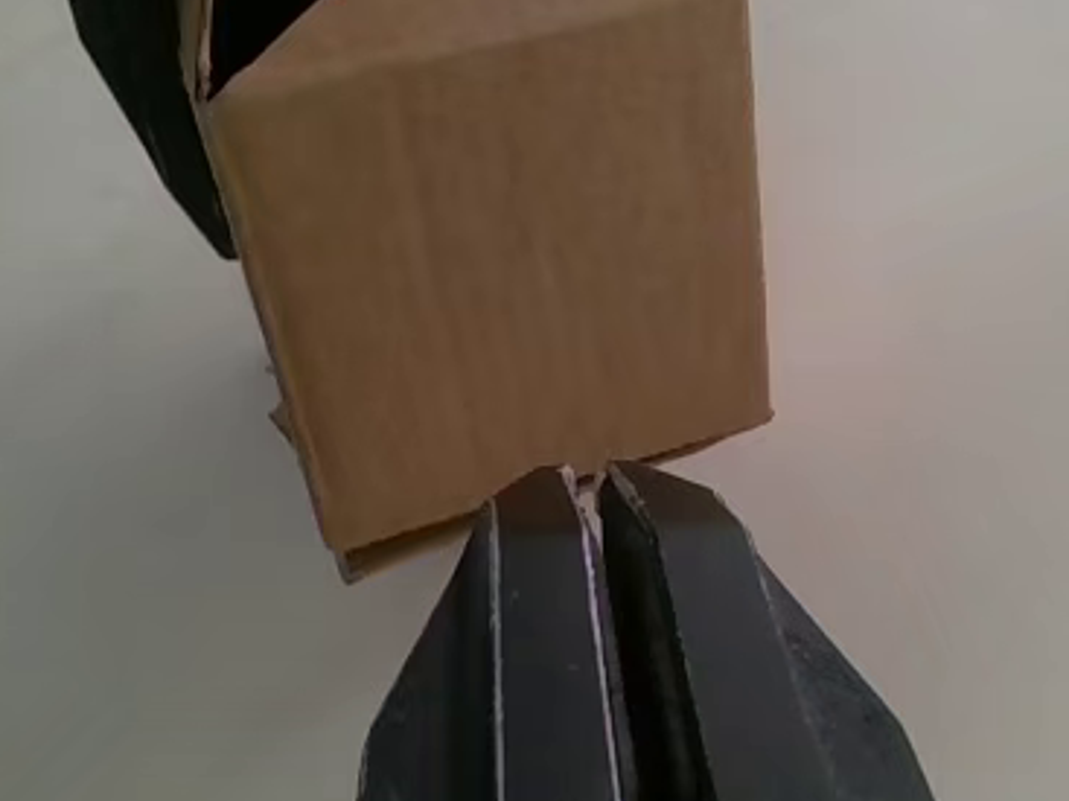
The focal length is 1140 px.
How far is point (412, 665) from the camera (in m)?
0.074
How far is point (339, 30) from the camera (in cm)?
12.5
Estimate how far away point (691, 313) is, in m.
0.141
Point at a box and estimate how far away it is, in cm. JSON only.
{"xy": [482, 129], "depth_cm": 12.7}
